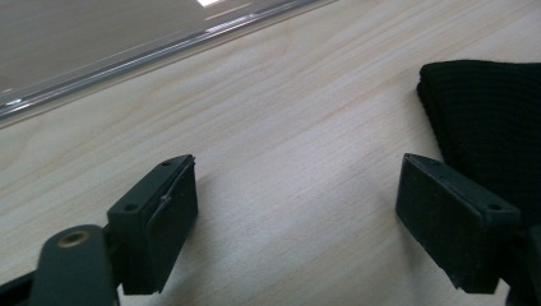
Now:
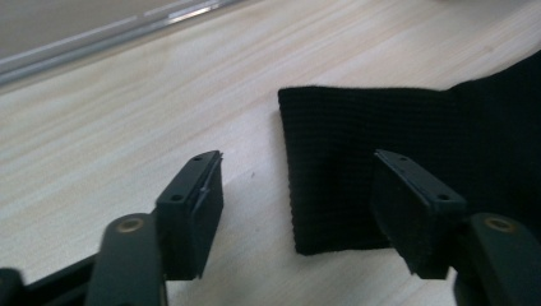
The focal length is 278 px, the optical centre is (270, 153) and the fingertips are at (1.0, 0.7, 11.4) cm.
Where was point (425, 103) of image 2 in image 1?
out of view
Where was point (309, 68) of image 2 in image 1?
[439, 48]
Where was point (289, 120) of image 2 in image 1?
[435, 97]
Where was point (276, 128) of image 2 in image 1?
[413, 109]
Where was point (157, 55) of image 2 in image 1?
[280, 38]
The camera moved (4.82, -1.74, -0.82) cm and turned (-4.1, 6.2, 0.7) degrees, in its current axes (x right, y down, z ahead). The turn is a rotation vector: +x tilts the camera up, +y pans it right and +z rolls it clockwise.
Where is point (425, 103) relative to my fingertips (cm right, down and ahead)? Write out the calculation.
Same point in image 1: out of view, so can't triangulate
Depth ≈ 14.8 cm
Right of the camera = (x − centre x) × depth ÷ focal length = (425 − 270) × 14.8 ÷ 278 = 8.3 cm
Down from the camera = (y − centre y) × depth ÷ focal length = (103 − 153) × 14.8 ÷ 278 = -2.7 cm
Offset = (right, down, depth) − fingertips = (8.3, -2.7, 14.8) − (1.0, 0.7, 11.4) = (7.3, -3.4, 3.4) cm
Between the fingers? no
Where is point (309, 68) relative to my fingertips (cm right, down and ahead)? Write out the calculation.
Same point in image 1: (439, 48)
Lens distortion: small
Corrected for the turn = (439, 48) rotated by (4.1, -6.2, -0.7) degrees = (403, 30)
Shift in x = 403 − 309 = 94 px
Pixels from centre = 403 − 270 = 133 px
Depth = (focal length × move right − pixels from centre × move ahead) ÷ shift = (278 × 4.82 − 133 × (-0.82)) ÷ 94 = (1339.96 − (-109.06)) ÷ 94 = 1449.02 ÷ 94 = 15.4 cm
Right of the camera = (x − centre x) × depth ÷ focal length = (309 − 270) × 15.4 ÷ 278 = 2.2 cm
Down from the camera = (y − centre y) × depth ÷ focal length = (68 − 153) × 15.4 ÷ 278 = -4.7 cm
Offset = (right, down, depth) − fingertips = (2.2, -4.7, 15.4) − (1.0, 0.7, 11.4) = (1.2, -5.4, 4.0) cm
Between the fingers? no
